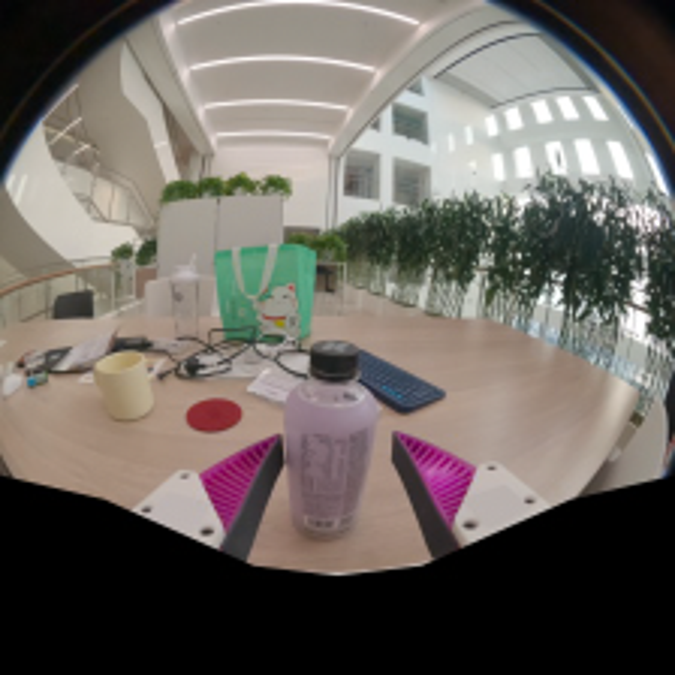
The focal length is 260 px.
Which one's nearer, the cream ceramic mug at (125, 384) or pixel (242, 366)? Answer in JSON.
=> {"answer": "cream ceramic mug at (125, 384)"}
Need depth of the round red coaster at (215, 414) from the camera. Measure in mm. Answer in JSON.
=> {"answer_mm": 353}
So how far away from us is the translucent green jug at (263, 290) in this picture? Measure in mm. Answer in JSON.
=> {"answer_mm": 652}
